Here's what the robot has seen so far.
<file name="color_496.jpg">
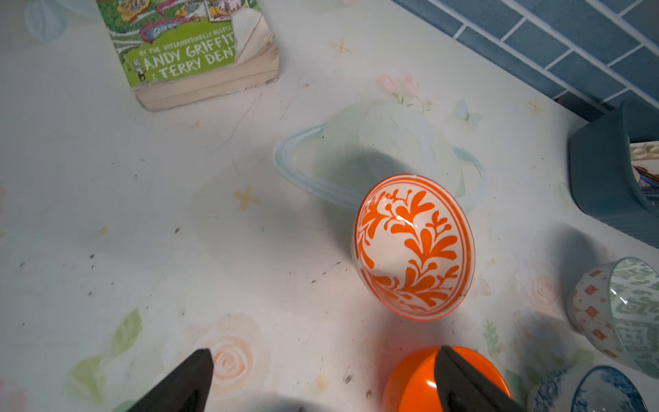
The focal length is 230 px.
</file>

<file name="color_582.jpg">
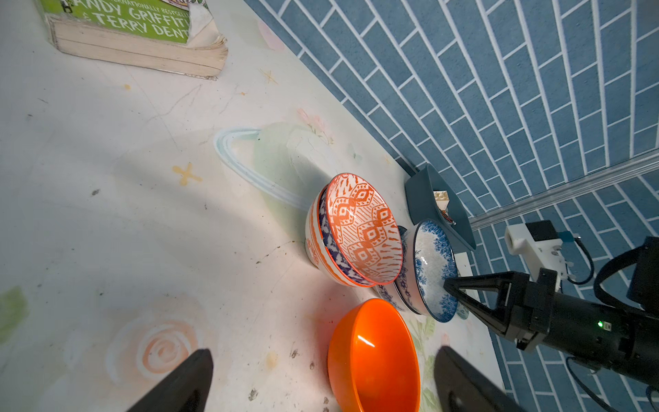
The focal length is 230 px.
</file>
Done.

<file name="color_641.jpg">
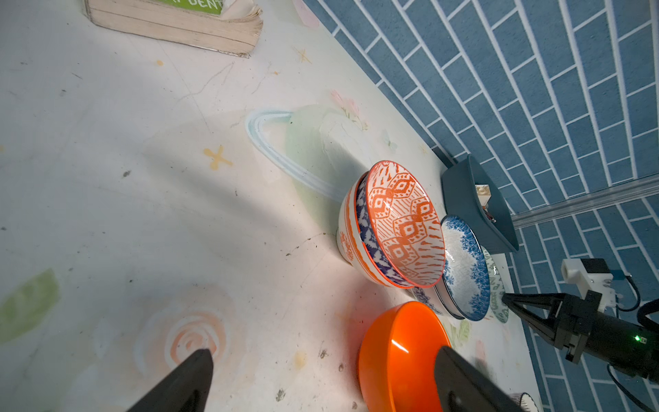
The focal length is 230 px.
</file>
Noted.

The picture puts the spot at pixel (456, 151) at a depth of 618 mm.
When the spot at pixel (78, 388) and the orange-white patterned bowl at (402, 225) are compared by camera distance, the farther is the orange-white patterned bowl at (402, 225).
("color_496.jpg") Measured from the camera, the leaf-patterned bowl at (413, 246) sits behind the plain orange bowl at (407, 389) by 68 mm.
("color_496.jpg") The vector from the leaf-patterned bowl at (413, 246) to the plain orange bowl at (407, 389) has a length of 118 mm.
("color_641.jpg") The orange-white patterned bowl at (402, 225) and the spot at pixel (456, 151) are 475 mm apart.
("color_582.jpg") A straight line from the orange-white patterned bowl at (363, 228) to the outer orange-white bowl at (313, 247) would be 94 mm long.
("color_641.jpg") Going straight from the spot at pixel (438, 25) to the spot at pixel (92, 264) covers 546 mm.
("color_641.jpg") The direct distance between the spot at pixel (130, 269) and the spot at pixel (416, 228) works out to 256 mm.
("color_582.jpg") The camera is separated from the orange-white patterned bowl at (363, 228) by 298 mm.
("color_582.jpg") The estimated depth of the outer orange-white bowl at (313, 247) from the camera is 228 mm.
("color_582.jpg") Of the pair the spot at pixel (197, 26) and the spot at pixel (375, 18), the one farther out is the spot at pixel (375, 18).
